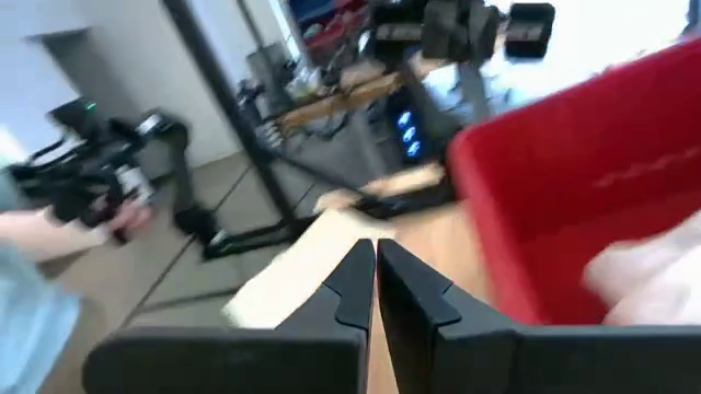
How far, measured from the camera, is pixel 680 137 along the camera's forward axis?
0.450m

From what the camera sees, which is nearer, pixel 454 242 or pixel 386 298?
pixel 386 298

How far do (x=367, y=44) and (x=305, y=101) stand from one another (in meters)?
2.215

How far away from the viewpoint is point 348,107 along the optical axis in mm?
2370

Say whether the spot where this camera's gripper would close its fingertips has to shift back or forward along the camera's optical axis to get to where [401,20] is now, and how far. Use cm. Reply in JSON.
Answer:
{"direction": "forward", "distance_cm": 28.0}

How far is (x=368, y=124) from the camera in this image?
2845 mm

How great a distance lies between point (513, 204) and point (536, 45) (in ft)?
0.725

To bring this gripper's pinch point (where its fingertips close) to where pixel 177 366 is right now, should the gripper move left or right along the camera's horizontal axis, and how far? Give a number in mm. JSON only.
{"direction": "left", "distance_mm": 27}

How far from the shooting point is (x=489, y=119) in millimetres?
474

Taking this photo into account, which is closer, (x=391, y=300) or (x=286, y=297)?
(x=391, y=300)

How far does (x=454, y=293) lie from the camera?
70mm

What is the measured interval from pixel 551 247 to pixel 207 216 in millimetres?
744

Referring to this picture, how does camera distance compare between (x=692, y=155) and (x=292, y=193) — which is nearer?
(x=692, y=155)

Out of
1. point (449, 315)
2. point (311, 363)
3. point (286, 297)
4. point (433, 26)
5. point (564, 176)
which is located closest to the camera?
point (311, 363)

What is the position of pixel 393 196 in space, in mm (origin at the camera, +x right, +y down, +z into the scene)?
(99, -4, 791)

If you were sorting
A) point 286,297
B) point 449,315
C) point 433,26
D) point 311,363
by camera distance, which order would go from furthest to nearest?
point 286,297 → point 433,26 → point 449,315 → point 311,363

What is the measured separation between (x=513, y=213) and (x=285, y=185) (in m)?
0.441

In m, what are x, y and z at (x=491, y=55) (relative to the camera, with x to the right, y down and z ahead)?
(0.151, -0.152, 0.376)

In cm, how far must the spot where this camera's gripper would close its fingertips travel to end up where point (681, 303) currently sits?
31.9

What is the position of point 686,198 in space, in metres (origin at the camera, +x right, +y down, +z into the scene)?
(0.449, 0.001, 0.470)

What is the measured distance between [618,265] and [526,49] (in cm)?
24.5

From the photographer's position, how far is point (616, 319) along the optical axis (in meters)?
0.324

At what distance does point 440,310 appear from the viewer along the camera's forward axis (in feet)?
0.211

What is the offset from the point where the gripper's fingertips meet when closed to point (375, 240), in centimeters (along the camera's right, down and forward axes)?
(3.7, 5.9, 55.2)

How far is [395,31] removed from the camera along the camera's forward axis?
1.283 feet

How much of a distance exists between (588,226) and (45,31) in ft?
17.740

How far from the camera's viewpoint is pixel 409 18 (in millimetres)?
390
